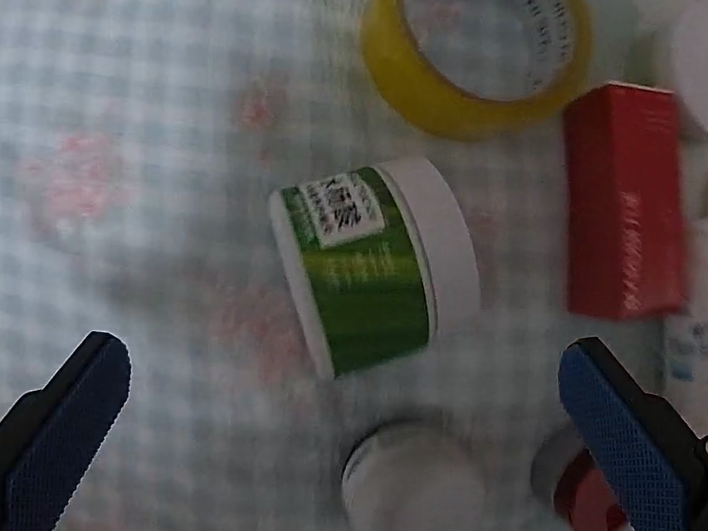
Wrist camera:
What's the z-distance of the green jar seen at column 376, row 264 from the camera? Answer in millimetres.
The depth is 152 mm.
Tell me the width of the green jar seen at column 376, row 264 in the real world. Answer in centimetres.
Roughly 5.8 cm.
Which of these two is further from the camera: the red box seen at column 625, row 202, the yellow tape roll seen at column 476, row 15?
The yellow tape roll is further.
